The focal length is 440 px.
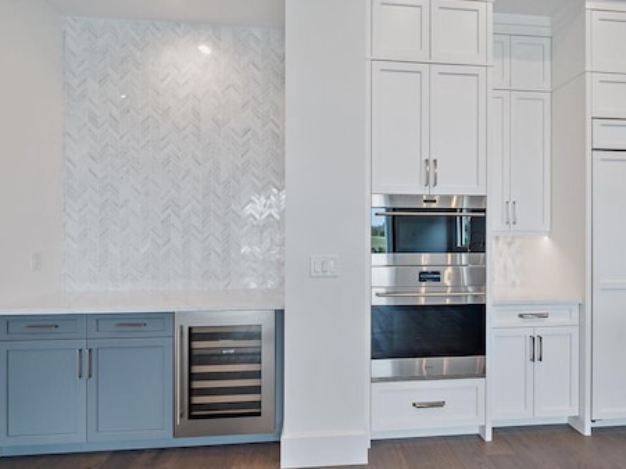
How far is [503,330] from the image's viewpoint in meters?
2.85

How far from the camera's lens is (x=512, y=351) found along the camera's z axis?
9.36ft

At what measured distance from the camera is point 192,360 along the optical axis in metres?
2.76

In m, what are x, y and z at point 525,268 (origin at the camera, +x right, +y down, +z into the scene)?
(1.68, 0.27, 3.35)

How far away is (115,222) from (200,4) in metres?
1.67

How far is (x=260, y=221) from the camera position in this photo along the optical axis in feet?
11.3

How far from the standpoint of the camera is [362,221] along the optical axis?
2552 millimetres

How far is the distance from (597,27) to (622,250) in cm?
150

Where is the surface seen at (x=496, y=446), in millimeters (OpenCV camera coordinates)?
(1159, 1333, 2686)

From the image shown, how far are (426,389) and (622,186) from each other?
1.88 metres

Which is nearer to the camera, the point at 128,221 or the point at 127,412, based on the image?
the point at 127,412

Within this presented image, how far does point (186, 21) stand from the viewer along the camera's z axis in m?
3.36

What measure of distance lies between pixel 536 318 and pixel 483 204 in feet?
2.88

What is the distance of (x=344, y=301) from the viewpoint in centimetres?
254

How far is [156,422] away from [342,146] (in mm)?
1998

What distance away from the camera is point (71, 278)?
3.37 metres

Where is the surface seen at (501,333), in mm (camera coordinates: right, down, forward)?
(1266, 662, 2846)

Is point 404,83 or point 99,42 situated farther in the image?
point 99,42

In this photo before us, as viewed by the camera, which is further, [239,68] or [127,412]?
[239,68]

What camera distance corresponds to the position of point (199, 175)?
134 inches

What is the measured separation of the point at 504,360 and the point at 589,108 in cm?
176
